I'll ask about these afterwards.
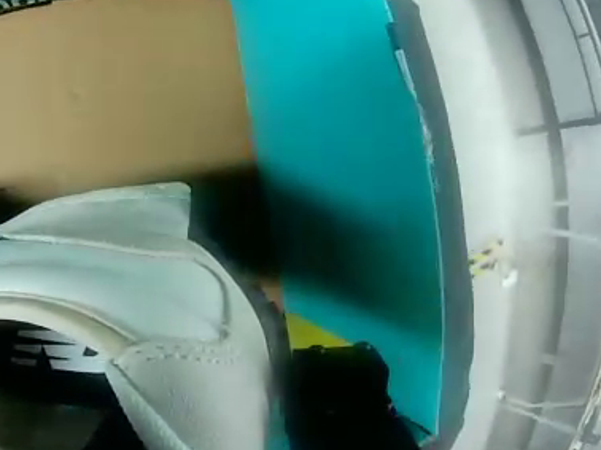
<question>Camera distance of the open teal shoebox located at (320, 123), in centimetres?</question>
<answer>Approximately 15.1cm.</answer>
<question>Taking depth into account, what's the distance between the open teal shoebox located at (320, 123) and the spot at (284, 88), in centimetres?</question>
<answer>~4.0cm</answer>
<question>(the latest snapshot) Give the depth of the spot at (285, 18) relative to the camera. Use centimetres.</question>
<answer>Estimated at 15.2cm.</answer>
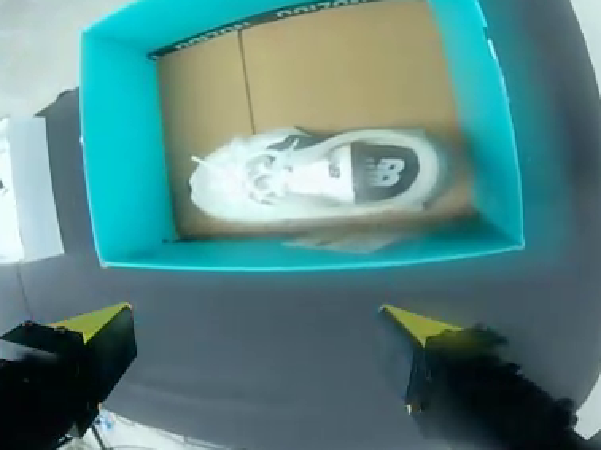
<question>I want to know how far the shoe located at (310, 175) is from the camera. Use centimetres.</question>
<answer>It's about 31.2cm away.</answer>
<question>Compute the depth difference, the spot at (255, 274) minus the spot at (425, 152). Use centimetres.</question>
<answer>Approximately 19.0cm.</answer>
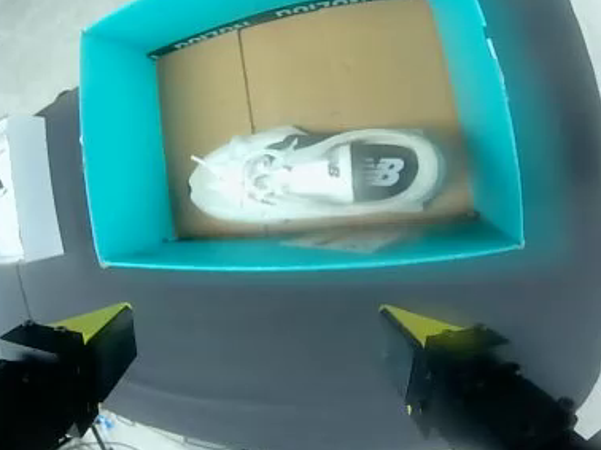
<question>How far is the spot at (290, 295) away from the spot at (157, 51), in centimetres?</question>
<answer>I get 39.0cm.</answer>
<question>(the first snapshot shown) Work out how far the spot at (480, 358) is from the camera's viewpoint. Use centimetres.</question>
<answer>Looks like 175.0cm.</answer>
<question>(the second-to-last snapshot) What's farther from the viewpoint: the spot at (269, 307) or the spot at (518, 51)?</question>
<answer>Farther: the spot at (269, 307)</answer>
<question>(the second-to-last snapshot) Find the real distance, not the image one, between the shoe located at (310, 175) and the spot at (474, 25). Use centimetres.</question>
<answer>Best guess: 20.3cm.</answer>
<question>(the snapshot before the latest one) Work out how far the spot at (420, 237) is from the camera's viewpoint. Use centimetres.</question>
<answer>Looks like 31.2cm.</answer>
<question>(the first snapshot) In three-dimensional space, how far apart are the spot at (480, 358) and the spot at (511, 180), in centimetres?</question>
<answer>It's about 108.3cm.</answer>
